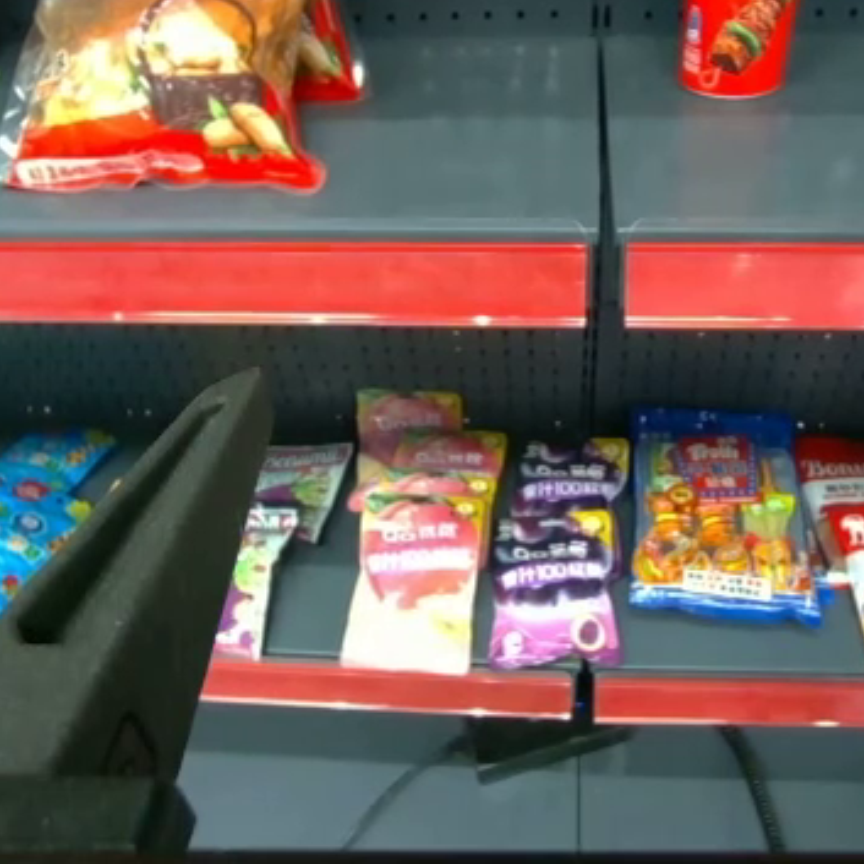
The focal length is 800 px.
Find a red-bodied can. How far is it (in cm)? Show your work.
Location: (713, 69)
Edge pixels: (684, 40), (789, 40)
Span in the image = 789 - 684 = 105 px
True span ≈ 6.1 cm
Depth = focal length * true span / span in the image = 800 * 6.1 / 105 = 46.5 cm
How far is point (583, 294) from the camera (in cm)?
37.9
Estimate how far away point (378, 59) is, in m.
0.553
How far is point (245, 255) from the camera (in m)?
0.386
